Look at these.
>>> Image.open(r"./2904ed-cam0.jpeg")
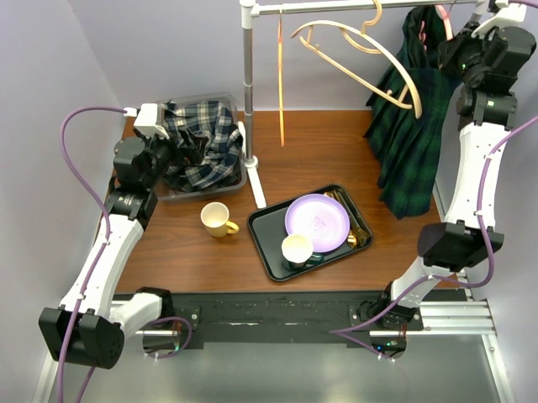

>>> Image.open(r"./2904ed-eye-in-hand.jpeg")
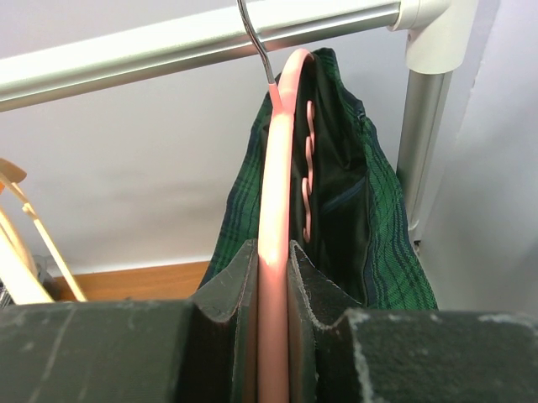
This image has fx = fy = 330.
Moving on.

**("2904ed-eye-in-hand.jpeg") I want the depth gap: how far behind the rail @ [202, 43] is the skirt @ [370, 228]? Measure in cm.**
10.0

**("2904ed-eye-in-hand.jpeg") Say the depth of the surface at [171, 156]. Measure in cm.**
49.6

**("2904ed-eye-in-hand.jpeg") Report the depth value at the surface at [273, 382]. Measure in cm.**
10.0

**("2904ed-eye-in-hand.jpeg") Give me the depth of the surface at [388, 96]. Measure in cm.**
40.9

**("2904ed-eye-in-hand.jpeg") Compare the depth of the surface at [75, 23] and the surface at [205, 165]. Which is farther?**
surface at [205, 165]

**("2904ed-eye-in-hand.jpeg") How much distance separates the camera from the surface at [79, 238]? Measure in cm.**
65.8

